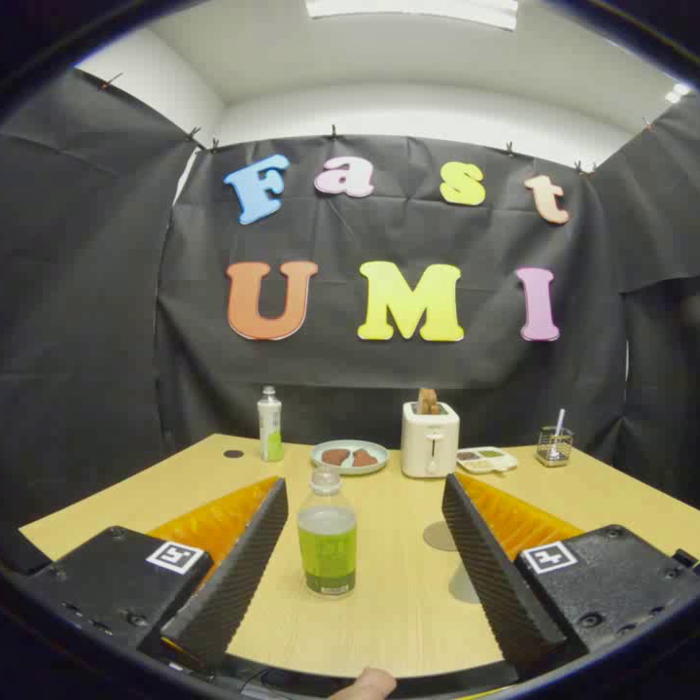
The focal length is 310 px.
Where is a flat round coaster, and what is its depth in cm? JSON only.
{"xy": [438, 536], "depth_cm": 39.1}
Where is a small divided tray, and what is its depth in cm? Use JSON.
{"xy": [486, 459], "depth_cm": 71.1}
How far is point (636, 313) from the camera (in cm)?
89.1
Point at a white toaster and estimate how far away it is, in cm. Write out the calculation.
Position in the image: (430, 439)
Edge pixels: (401, 439), (457, 441)
Apparent size = sqrt((457 - 401)^2 + (441 - 439)^2) = 56 px
True size ≈ 12.2 cm
Depth = focal length * true size / apparent size = 310 * 12.2 / 56 = 67.5 cm
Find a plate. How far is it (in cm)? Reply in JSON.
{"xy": [346, 465], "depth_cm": 68.2}
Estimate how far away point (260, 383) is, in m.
0.910
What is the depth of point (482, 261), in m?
0.993
